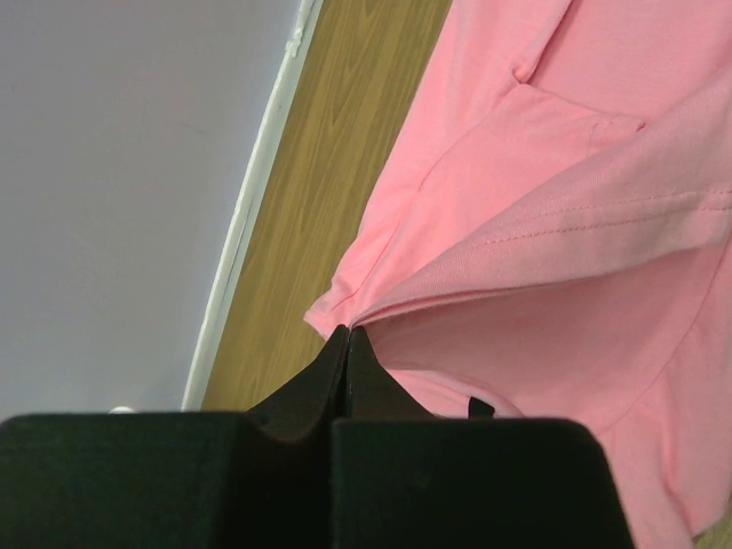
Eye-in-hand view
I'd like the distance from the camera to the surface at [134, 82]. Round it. 37 centimetres
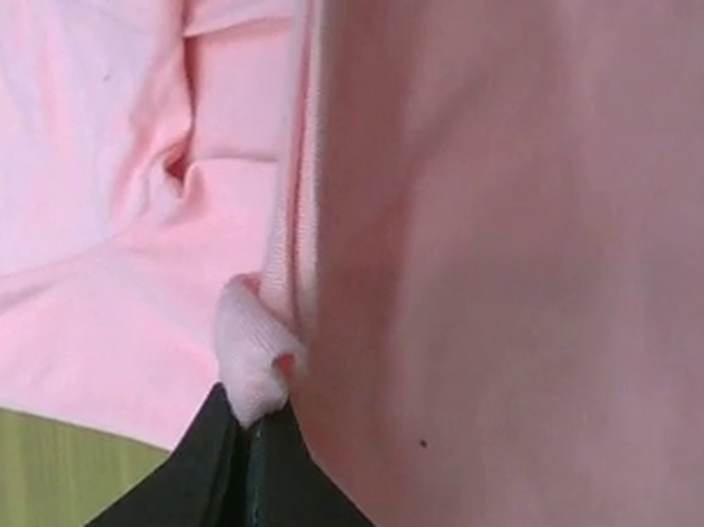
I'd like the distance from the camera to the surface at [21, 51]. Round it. 38 centimetres
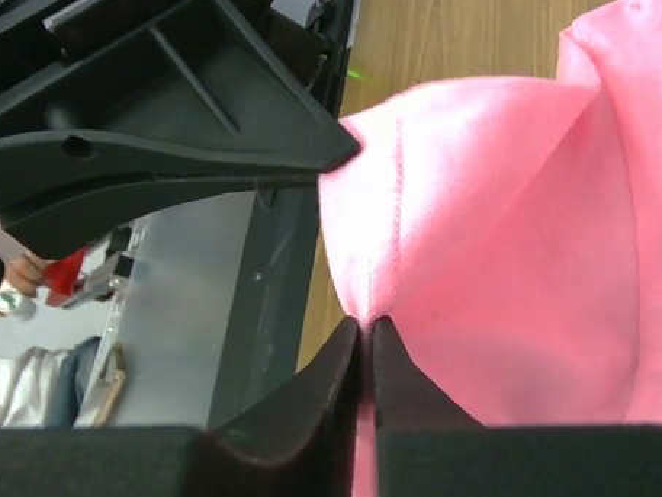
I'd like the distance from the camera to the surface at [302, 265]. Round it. 43 centimetres
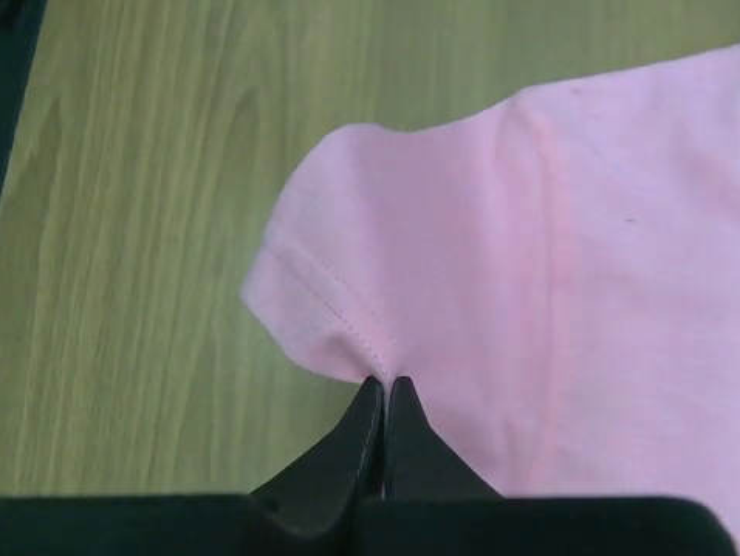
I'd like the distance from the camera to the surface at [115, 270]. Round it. 27 centimetres
